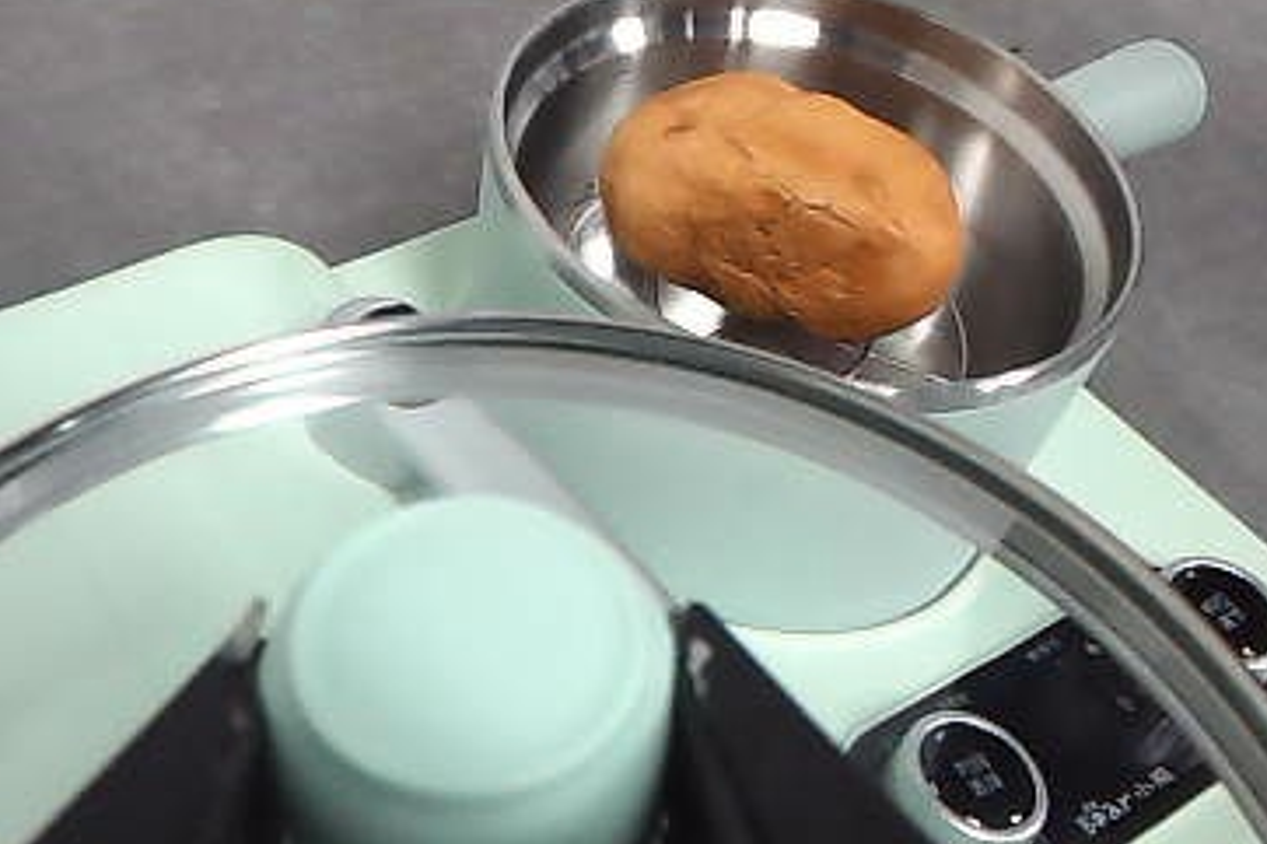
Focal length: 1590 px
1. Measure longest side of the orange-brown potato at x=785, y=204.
I'd put the orange-brown potato at x=785, y=204 at 9.2 cm.
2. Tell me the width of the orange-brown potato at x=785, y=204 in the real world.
It measures about 5.9 cm.
